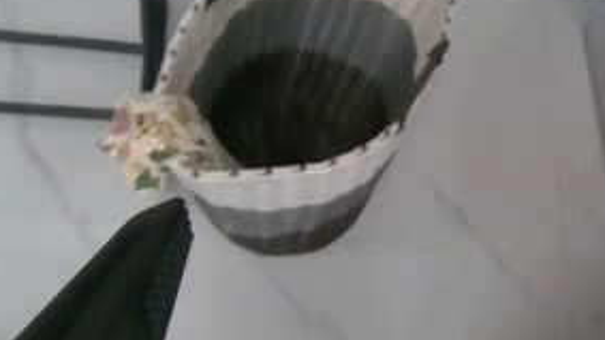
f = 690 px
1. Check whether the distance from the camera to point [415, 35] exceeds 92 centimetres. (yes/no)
Yes.
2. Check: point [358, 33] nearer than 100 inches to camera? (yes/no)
Yes.
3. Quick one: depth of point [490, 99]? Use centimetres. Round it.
152 centimetres or so.
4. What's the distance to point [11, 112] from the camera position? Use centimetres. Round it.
The camera is 131 centimetres from point [11, 112].
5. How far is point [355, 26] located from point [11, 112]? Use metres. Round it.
roughly 0.63 metres
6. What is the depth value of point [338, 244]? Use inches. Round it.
I'd say 52 inches.
